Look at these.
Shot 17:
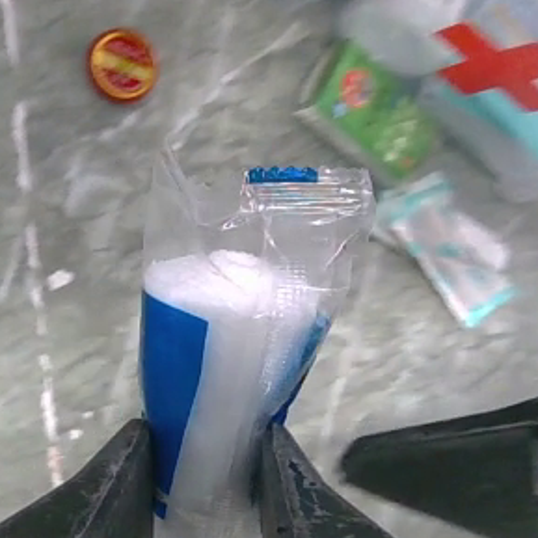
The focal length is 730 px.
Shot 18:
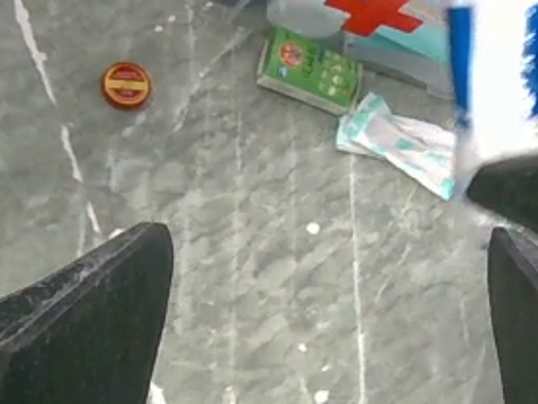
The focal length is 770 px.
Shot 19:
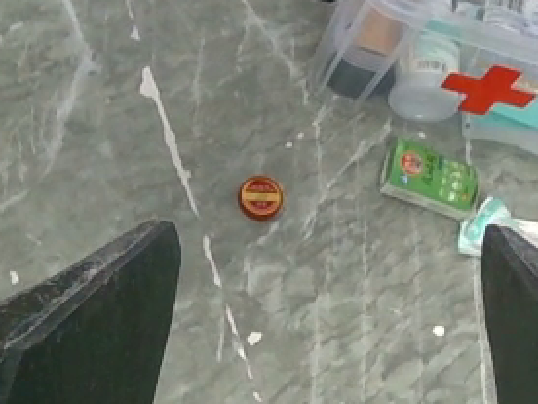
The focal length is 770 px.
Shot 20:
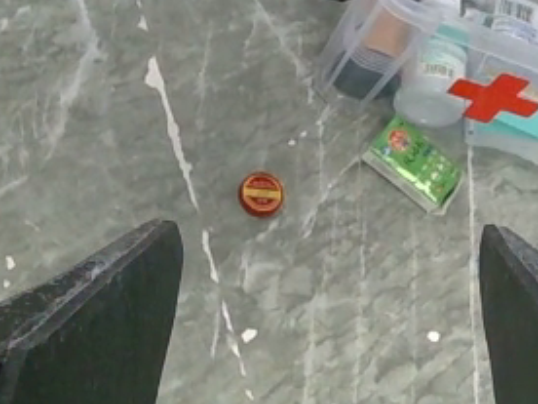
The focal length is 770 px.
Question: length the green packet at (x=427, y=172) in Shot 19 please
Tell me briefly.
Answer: Somewhere around 6.5 cm.

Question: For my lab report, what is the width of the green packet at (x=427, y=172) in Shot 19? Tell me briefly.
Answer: About 3.5 cm.

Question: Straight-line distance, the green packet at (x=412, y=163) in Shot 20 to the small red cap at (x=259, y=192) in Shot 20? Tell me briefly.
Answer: Somewhere around 9.7 cm.

